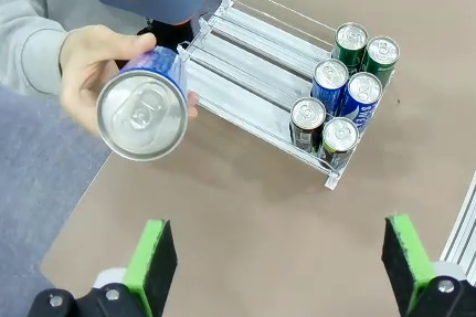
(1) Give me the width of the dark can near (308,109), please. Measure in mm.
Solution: The breadth of the dark can near (308,109) is about 46 millimetres.
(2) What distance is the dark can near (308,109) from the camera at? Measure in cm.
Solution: The dark can near (308,109) is at a depth of 58.2 centimetres.
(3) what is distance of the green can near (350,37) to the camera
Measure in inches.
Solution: From the viewpoint of this photo, the green can near (350,37) is 24.1 inches away.
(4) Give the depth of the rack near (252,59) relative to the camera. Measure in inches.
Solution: Seen from the camera, the rack near (252,59) lies at a depth of 29.7 inches.
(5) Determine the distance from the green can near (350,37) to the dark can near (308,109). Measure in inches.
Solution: The green can near (350,37) and the dark can near (308,109) sit about 5.3 inches from each other.
